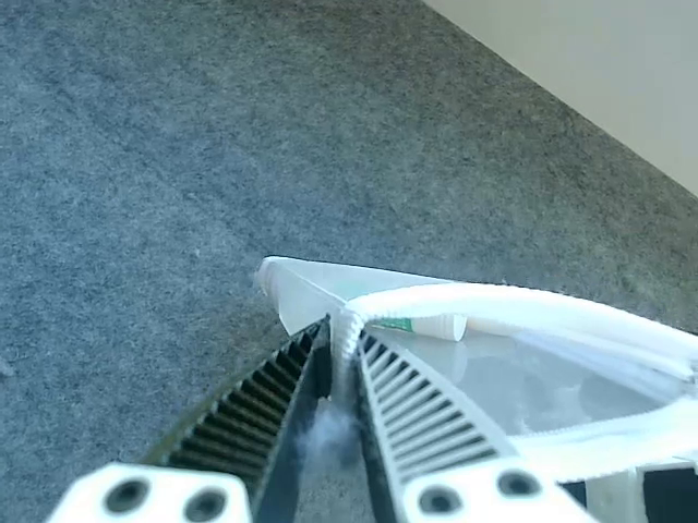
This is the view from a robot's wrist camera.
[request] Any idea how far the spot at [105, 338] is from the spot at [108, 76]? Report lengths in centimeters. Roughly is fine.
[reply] That's roughly 21 cm.
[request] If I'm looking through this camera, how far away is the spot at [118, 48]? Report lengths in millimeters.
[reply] 400 mm, roughly.
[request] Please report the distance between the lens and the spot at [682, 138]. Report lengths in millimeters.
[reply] About 425 mm.
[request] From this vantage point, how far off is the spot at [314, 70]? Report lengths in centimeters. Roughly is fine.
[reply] Approximately 43 cm.
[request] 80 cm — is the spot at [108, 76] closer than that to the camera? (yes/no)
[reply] yes
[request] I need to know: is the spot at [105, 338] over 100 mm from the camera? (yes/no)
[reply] yes
